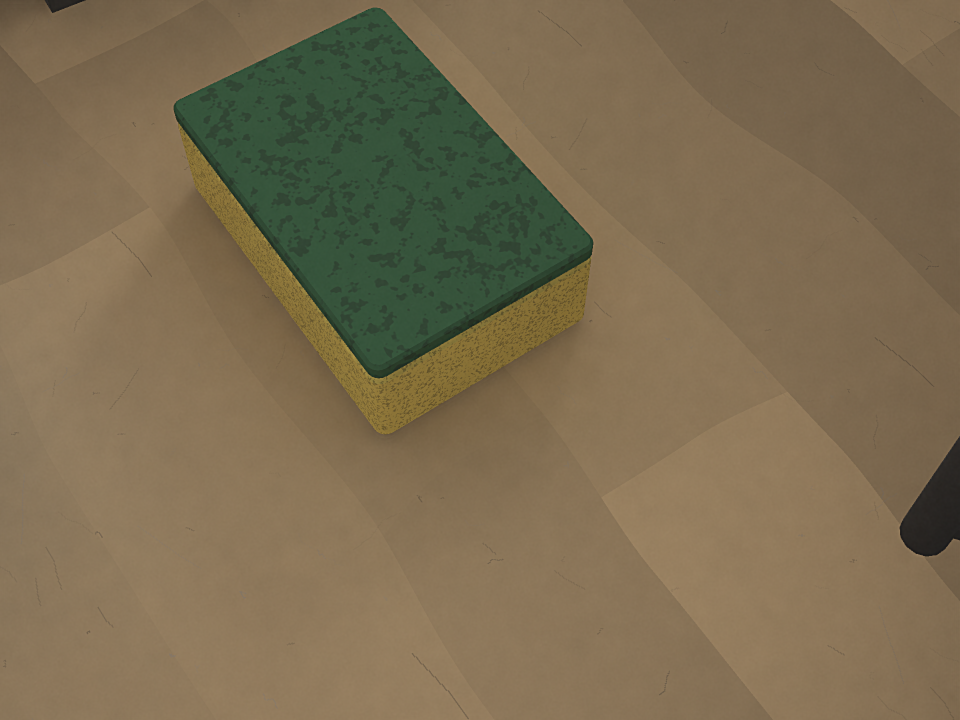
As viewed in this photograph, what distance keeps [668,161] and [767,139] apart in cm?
3.4

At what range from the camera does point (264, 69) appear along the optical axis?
1.268 feet

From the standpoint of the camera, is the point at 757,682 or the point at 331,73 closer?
the point at 757,682

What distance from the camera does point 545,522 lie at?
0.353 meters

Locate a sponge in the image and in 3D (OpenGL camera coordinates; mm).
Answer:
[385,215], at (-26, 40, -359)

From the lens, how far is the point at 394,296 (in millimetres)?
345

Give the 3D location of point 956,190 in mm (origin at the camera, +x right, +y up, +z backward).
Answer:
(150, 53, -413)

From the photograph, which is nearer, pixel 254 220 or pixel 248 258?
pixel 254 220

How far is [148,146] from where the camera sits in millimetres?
420

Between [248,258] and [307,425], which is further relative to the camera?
[248,258]

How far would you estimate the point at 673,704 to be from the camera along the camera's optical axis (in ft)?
1.074

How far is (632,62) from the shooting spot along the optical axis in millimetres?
440

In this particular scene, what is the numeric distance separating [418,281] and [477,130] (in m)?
0.055

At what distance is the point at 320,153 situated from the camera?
37.0cm

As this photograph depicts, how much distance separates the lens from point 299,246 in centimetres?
35.3

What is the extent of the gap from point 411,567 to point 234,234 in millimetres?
118

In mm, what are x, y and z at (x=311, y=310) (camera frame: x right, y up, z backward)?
(-46, 13, -357)

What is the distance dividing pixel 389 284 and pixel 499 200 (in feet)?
0.134
